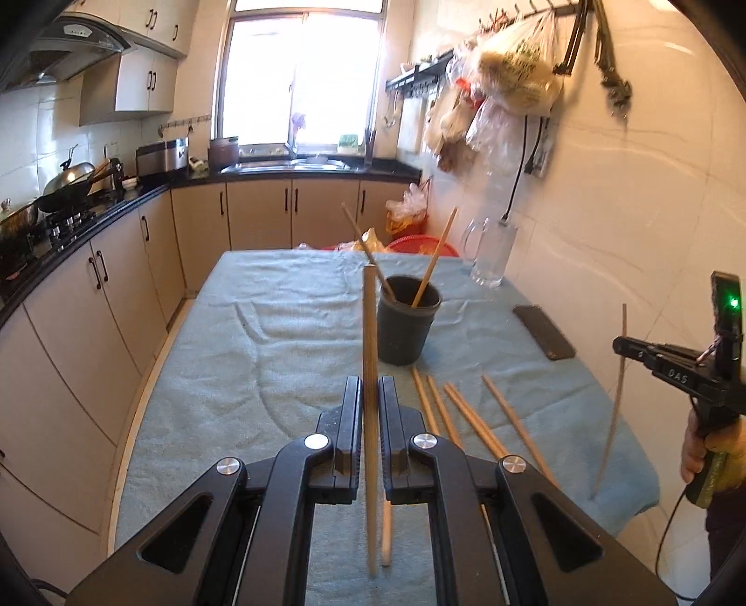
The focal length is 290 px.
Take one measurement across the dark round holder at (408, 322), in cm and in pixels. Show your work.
Real size ≈ 12.6 cm
Opposite edges: (384, 362), (418, 277)
Size in pixels = √((418 − 384)² + (362 − 277)²) = 92 px
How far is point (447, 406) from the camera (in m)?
0.341
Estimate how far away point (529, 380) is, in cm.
39.2
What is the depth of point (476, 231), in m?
0.998
